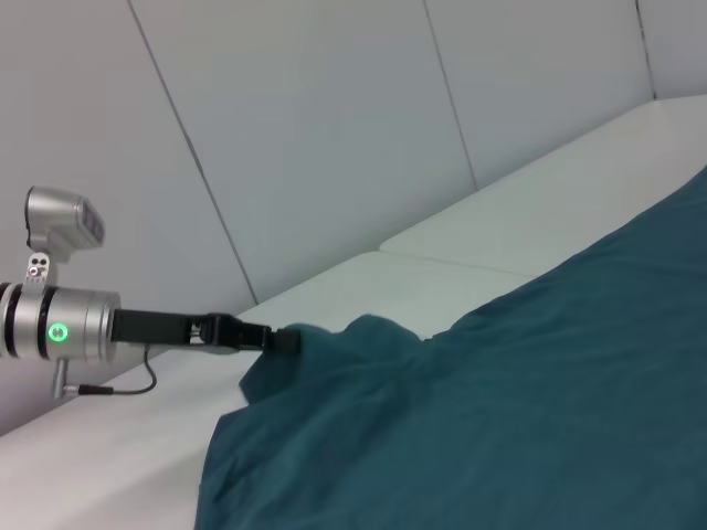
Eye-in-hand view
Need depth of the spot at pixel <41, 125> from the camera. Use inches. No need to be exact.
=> 30 in
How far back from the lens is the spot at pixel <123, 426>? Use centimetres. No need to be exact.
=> 67 cm
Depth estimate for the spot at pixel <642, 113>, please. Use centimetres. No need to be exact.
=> 111 cm
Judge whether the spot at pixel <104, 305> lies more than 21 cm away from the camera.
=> yes
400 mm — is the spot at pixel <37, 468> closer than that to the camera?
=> no
